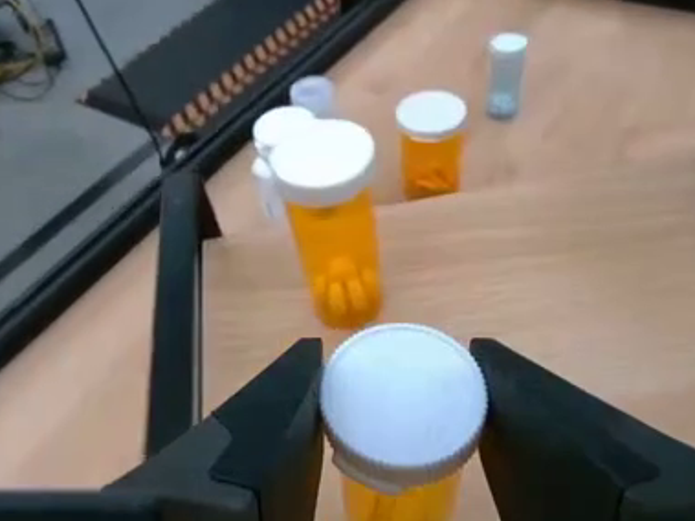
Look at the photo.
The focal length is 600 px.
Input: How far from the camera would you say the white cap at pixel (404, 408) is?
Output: 0.088 metres
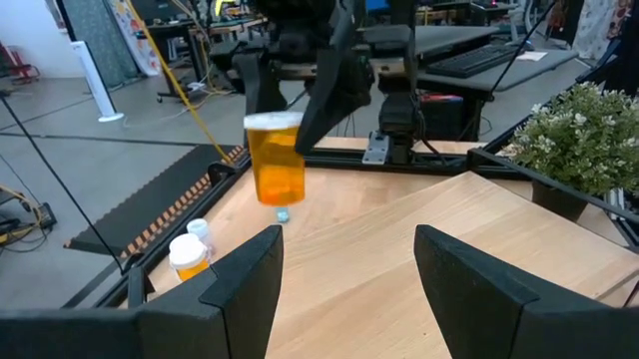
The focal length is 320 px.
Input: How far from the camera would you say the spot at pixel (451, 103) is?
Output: 1.672 metres
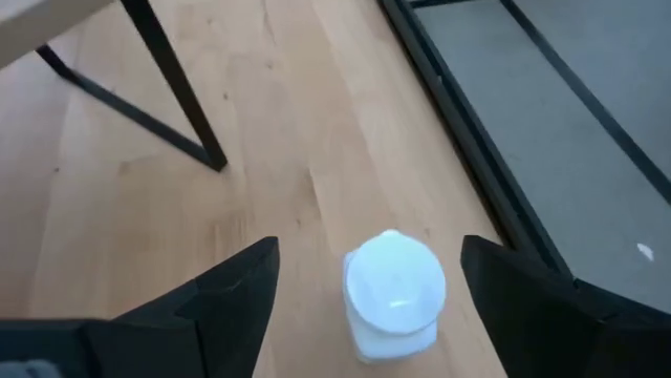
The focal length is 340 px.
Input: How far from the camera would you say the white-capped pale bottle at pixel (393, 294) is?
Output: 0.128 metres
